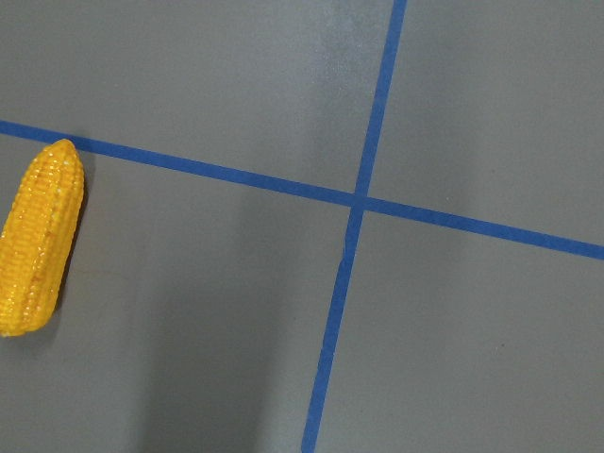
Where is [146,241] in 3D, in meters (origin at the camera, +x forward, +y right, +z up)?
(0.329, -0.117, -0.012)

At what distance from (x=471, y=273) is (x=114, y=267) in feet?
0.879

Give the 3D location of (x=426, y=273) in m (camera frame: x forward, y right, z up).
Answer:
(0.327, 0.093, -0.036)

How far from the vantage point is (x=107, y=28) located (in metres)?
0.343

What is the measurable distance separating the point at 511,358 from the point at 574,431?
6.9 cm

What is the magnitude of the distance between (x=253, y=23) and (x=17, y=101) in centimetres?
19.4

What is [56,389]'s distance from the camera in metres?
0.320

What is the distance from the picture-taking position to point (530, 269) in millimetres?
327

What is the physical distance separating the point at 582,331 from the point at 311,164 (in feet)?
0.780

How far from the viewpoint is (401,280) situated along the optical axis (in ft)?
1.071

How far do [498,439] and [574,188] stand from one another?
0.196 metres

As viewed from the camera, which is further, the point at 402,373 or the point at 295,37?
the point at 295,37

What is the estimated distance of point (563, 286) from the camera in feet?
1.070

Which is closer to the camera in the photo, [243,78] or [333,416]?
[333,416]

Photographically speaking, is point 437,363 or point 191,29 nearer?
point 437,363

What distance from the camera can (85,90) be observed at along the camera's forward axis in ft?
1.111

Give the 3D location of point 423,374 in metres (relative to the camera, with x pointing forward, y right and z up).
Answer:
(0.321, 0.089, -0.110)

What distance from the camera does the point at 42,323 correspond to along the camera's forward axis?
0.297 m

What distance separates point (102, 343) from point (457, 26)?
36.5 cm

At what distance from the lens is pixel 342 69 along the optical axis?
13.39 inches

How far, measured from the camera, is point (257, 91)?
33.9cm
